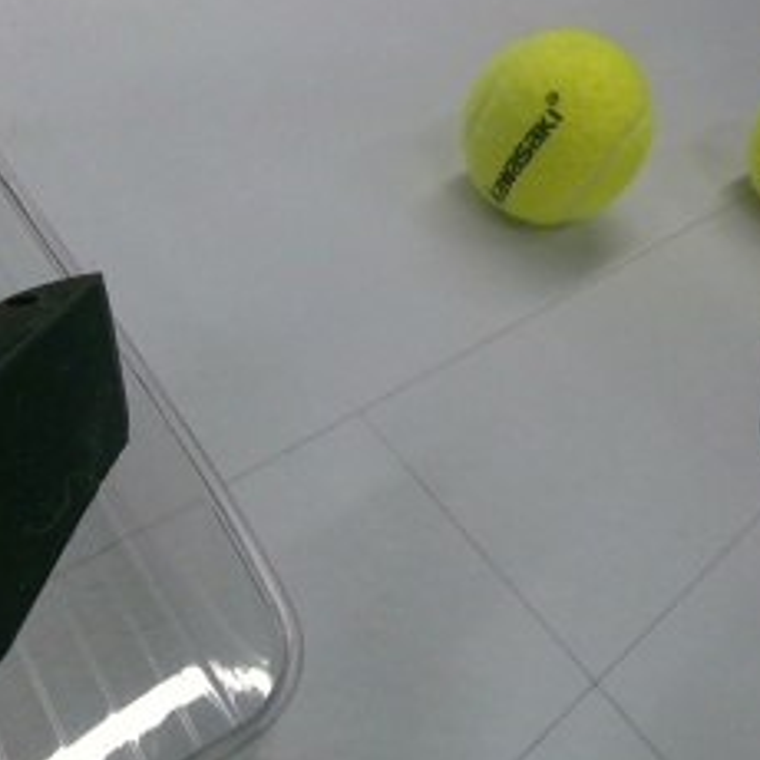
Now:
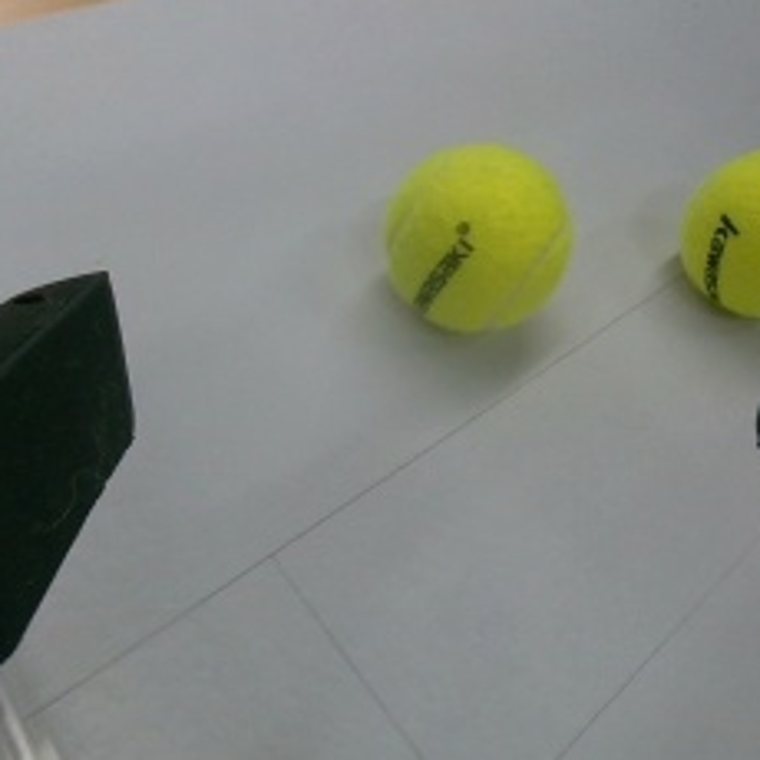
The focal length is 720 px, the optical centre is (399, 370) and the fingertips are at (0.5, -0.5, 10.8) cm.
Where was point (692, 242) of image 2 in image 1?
out of view
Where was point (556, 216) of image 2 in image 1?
[642, 96]
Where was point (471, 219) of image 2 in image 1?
[561, 88]
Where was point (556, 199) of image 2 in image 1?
[642, 82]
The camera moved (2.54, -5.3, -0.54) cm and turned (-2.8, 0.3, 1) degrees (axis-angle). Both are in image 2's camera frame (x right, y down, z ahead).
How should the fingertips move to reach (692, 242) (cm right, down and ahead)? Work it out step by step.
Same point in image 1: out of view, so can't triangulate
Depth ≈ 28.6 cm
Right of the camera = (x − centre x) × depth / focal length = (692 − 399) × 28.6 / 720 = 11.6 cm
Down from the camera = (y − centre y) × depth / focal length = (242 − 370) × 28.6 / 720 = -5.1 cm
From the fingertips = (right, down, depth) − fingertips = (11.6, -5.1, 28.6) − (0.5, -0.5, 10.8) = (11.1, -4.6, 17.8) cm
Between the fingers? no
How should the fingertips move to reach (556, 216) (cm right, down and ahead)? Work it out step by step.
Same point in image 1: (642, 96)
Lens distortion: small
With the camera's turn undone = (642, 96) rotated by (2.8, -0.3, -1) degrees = (637, 51)
Disparity in y = 51 − 216 = -165 px
Pixels from centre = 51 − 370 = -319 px
Depth = (focal length × move down − pixels from centre × move ahead) / disparity = (720 × (-5.3) − (-319) × (-0.54)) / (-165) = (-3816 − 172.26) / (-165) = -3988.26 / (-165) = 24.2 cm
Right of the camera = (x − centre x) × depth / focal length = (556 − 399) × 24.2 / 720 = 5.3 cm
Down from the camera = (y − centre y) × depth / focal length = (216 − 370) × 24.2 / 720 = -5.2 cm
From the fingertips = (right, down, depth) − fingertips = (5.3, -5.2, 24.2) − (0.5, -0.5, 10.8) = (4.8, -4.7, 13.4) cm
Between the fingers? no
